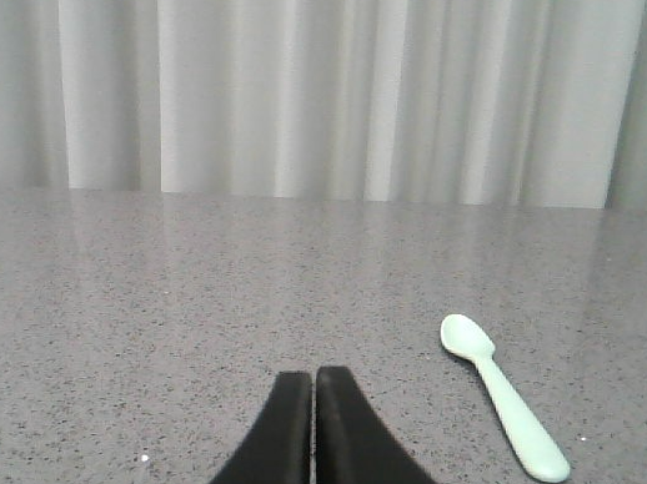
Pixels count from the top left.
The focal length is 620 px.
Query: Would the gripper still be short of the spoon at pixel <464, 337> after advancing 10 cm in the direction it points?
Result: Yes.
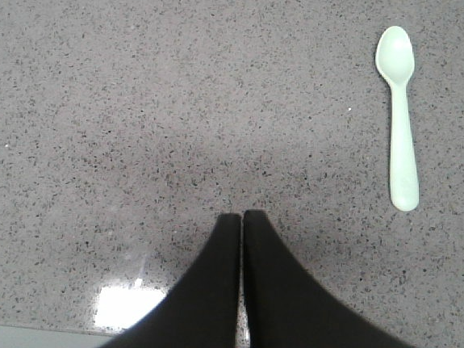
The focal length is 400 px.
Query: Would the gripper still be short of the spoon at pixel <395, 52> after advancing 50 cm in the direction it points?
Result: No.
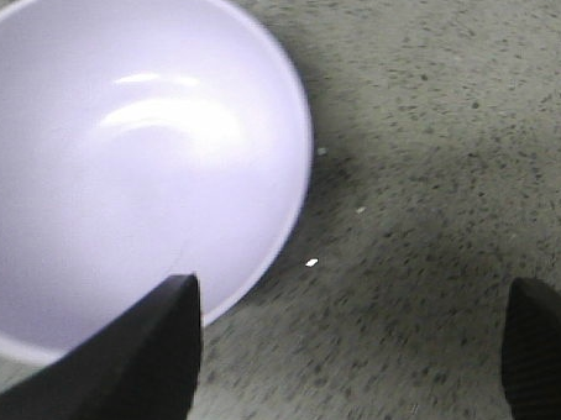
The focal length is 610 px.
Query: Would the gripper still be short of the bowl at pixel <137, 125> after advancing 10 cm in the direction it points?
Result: Yes.
